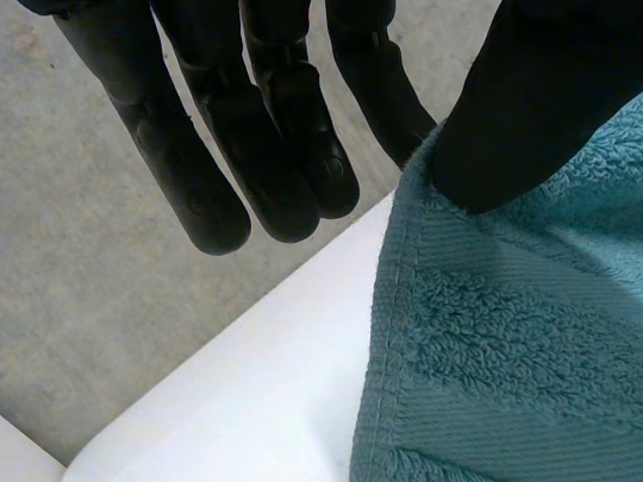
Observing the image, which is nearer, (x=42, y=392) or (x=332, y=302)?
(x=332, y=302)

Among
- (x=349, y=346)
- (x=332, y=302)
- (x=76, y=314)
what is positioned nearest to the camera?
(x=349, y=346)

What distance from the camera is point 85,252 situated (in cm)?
58.8

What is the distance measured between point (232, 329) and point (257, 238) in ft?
0.41

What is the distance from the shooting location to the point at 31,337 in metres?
0.59

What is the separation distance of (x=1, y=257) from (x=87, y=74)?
23.9cm

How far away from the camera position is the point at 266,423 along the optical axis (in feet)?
1.25

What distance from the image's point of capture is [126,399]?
0.63 m

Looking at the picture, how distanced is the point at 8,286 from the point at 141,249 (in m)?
0.15

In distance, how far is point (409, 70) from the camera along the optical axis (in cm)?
65.6

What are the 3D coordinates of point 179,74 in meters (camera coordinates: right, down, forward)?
(-0.174, -0.204, 0.582)

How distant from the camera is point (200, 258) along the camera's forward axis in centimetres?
62.4

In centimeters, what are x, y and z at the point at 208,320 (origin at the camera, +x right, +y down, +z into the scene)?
(-15.2, 10.8, 64.0)

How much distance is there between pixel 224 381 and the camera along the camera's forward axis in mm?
499

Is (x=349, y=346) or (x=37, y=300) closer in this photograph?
(x=349, y=346)

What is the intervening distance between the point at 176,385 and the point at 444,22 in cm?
60.9

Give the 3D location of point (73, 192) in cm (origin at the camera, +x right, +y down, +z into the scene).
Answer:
(-29.8, -5.9, 57.4)

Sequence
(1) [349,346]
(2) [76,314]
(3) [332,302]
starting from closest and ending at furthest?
(1) [349,346]
(3) [332,302]
(2) [76,314]

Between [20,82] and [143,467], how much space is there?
442mm

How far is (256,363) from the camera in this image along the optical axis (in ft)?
1.59

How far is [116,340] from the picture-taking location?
614 mm

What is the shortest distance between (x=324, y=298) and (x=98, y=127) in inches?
13.37
